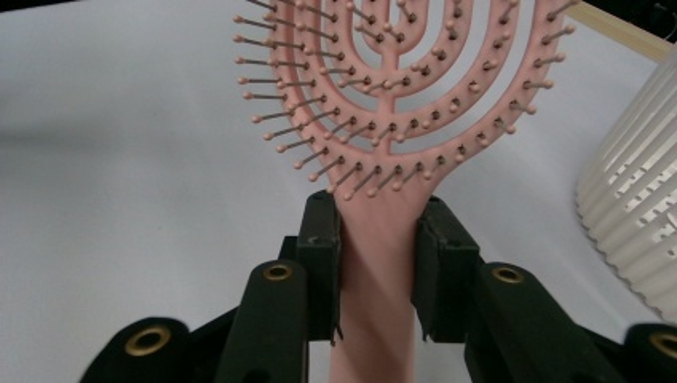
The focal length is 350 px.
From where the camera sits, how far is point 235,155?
0.216m

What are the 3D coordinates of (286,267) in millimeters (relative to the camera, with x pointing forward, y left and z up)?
(72, 10, -15)

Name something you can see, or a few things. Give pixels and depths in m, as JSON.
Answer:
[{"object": "hairbrush", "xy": [384, 150], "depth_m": 0.077}]

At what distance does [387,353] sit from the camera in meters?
0.090

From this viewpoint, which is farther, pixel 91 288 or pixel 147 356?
pixel 91 288

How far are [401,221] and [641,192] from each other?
5.19 inches

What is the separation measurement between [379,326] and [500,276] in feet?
0.112

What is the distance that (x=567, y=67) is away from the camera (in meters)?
0.277

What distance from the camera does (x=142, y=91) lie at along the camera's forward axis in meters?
0.253

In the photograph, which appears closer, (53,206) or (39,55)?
(53,206)

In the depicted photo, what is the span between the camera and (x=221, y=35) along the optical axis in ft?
0.998

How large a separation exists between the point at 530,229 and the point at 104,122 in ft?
0.897

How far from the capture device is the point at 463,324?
7.5 centimetres

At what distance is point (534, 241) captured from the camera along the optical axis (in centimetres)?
18.0

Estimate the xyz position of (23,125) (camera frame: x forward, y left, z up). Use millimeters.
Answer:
(227, 207, 44)

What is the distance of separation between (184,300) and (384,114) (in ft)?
0.444

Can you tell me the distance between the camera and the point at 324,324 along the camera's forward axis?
2.99 inches
